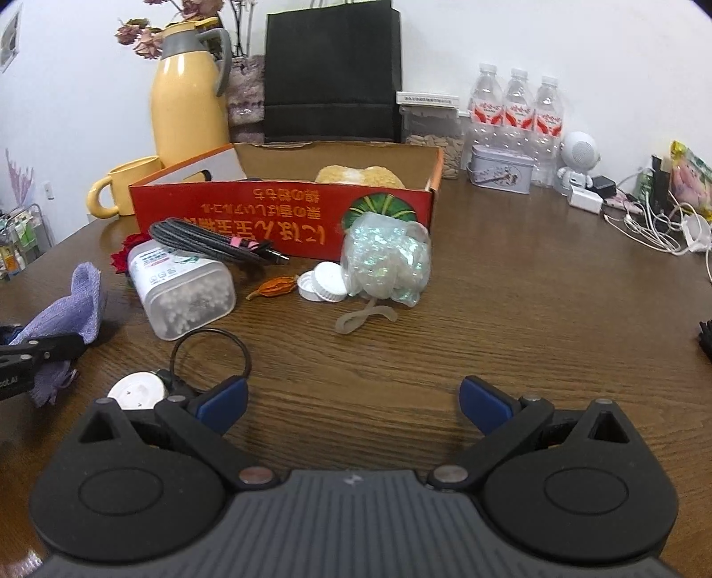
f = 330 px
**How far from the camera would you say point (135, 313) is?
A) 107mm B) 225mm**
B) 225mm

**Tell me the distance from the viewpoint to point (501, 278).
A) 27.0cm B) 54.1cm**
A) 27.0cm

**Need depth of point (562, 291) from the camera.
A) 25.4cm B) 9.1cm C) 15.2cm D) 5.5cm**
A) 25.4cm

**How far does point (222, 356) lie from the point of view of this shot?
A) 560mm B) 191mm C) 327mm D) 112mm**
B) 191mm

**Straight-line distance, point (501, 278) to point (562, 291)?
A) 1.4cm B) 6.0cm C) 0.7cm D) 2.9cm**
B) 6.0cm

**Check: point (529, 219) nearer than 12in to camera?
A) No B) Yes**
A) No

